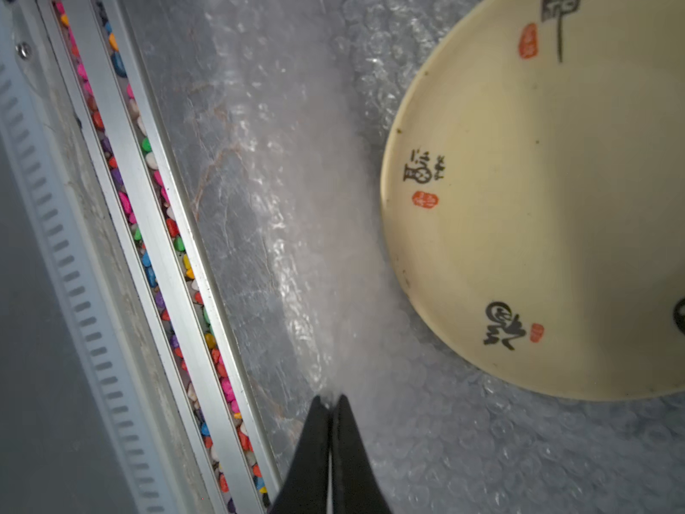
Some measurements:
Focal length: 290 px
Prompt: I want to know how far the cream plate at (558, 200) is from the camera.
Response: 12.7 centimetres

Prompt: Distance of the point at (529, 256) from camera < 30 centimetres?
Response: yep

Prompt: Need the farther of the point at (51, 461) and the point at (483, 476) from the camera.
Response: the point at (51, 461)

Prompt: Estimate how far from the lens the point at (451, 260) is.
Response: 13.5 centimetres

Prompt: How far does the camera sit from the point at (215, 160)?
Response: 15.6 centimetres

Prompt: Which is nearer to us in this shot, the point at (154, 66) or the point at (147, 421)?
Response: the point at (154, 66)

